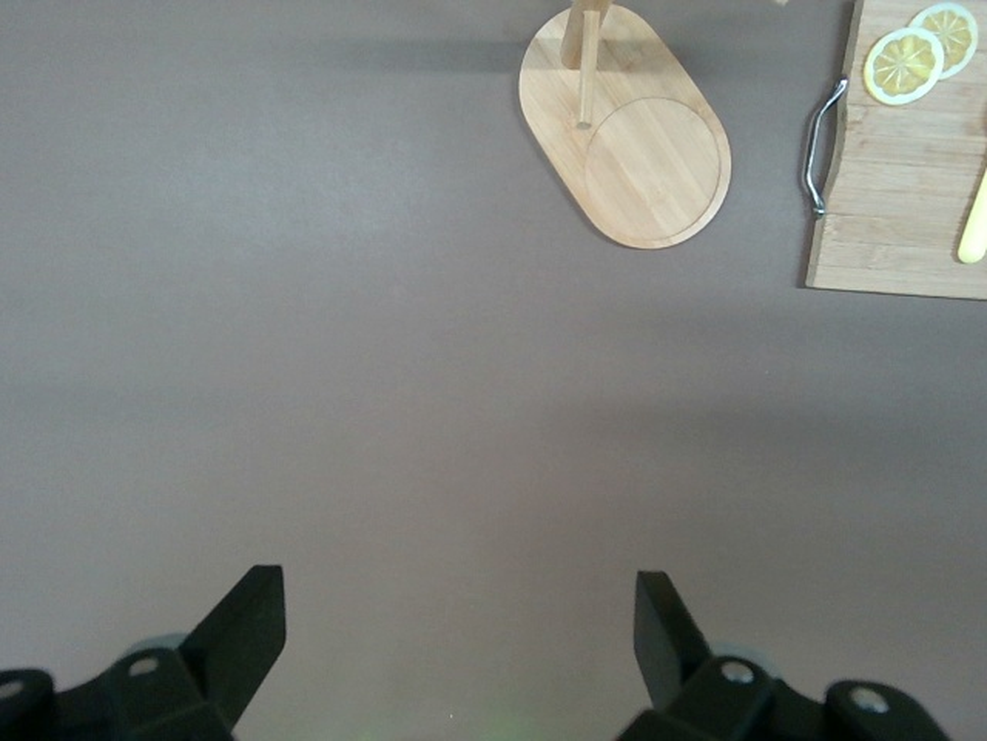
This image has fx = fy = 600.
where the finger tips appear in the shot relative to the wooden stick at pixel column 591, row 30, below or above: Below.
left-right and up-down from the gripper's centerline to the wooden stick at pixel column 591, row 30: 69 millimeters to the right / 263 millimeters up.
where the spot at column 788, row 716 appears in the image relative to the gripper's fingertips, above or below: Below.
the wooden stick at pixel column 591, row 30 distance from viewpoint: 378 millimeters.
